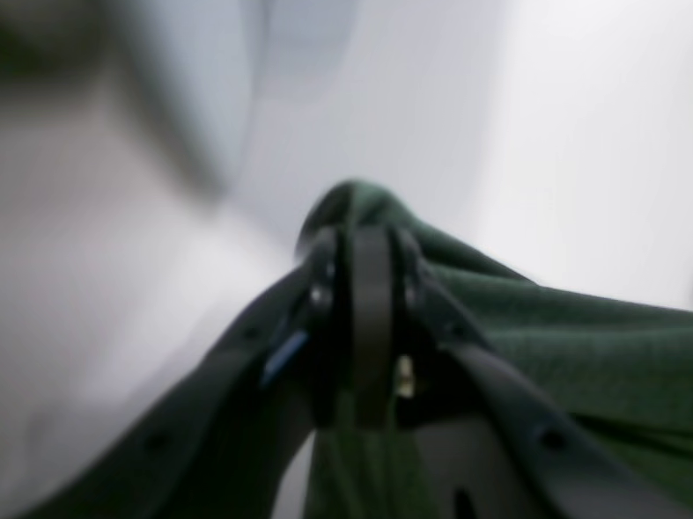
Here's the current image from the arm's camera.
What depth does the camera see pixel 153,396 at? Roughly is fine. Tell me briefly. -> 31 centimetres.
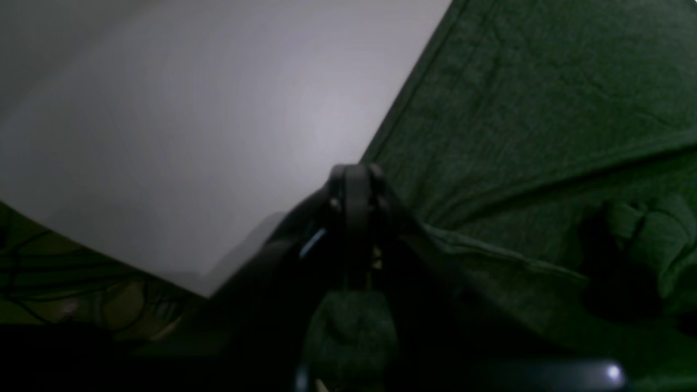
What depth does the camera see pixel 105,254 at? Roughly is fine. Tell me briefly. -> 18 centimetres.
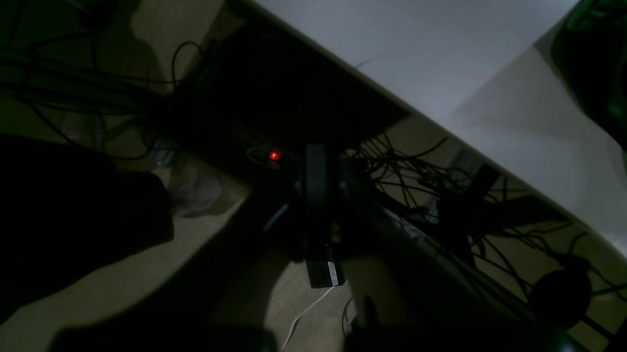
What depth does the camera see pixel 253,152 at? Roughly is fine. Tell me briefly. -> 86 centimetres.
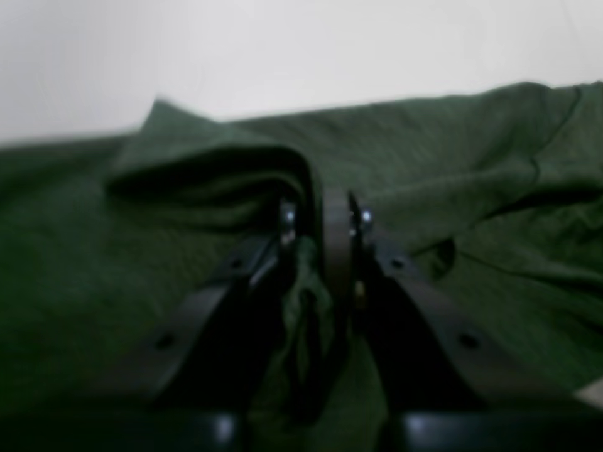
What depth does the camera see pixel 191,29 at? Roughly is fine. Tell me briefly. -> 16 centimetres.
